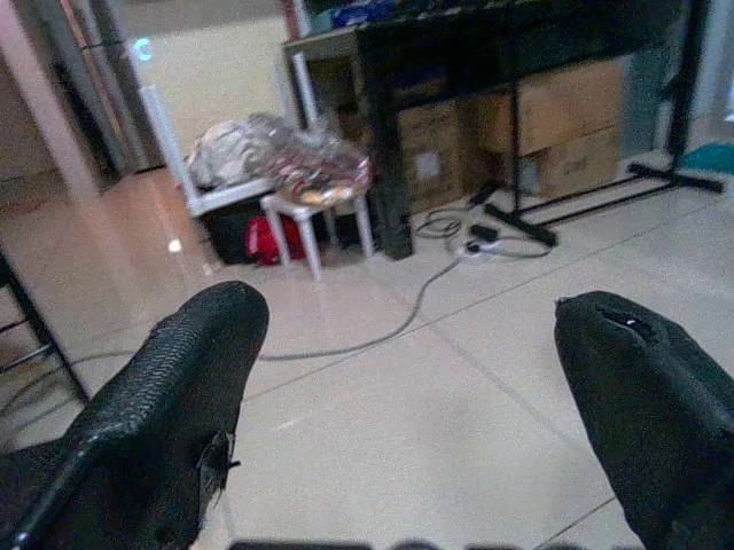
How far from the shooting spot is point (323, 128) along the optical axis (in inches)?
49.73

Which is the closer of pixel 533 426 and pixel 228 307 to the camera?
pixel 228 307

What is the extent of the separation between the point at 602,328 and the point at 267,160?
4.616ft

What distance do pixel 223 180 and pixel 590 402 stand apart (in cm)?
164.3

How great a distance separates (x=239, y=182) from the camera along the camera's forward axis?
160.4 centimetres

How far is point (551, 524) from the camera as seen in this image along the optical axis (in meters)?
0.70

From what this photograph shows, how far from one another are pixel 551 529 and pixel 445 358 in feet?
1.37

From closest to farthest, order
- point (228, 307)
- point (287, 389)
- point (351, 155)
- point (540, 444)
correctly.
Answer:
1. point (228, 307)
2. point (540, 444)
3. point (287, 389)
4. point (351, 155)

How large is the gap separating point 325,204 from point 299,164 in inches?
5.14

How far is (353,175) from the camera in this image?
1.35 metres

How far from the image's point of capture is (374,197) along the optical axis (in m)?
1.45

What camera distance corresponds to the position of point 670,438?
68mm

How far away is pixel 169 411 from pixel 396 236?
141.2 cm

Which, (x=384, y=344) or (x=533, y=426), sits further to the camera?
(x=384, y=344)

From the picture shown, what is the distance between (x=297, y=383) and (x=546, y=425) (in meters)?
0.53

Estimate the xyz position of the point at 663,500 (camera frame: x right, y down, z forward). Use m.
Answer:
(0.043, 0.034, 0.069)

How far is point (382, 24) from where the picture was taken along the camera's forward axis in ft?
3.98

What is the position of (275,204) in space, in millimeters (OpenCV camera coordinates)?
(-297, -207, 1434)

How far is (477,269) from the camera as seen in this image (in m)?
1.36

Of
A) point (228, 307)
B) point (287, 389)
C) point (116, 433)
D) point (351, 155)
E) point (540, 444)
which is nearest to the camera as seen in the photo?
point (116, 433)

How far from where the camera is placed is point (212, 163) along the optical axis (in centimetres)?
158.6

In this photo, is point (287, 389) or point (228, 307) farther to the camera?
point (287, 389)

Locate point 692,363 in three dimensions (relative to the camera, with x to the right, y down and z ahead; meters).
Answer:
(0.047, 0.013, 0.069)
